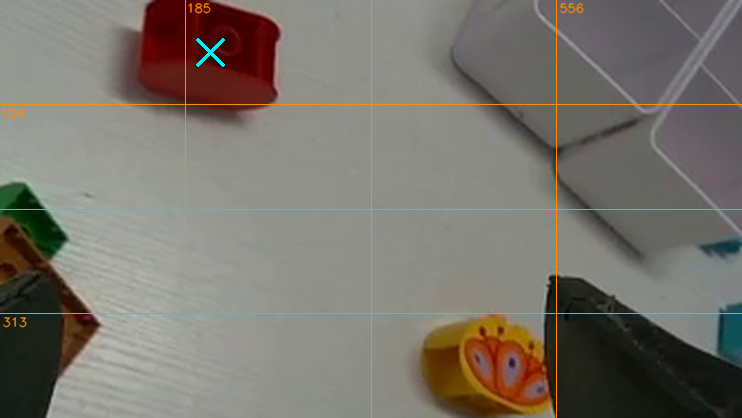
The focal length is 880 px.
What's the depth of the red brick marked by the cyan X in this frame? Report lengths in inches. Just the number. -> 14.5
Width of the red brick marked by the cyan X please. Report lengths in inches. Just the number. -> 2.3
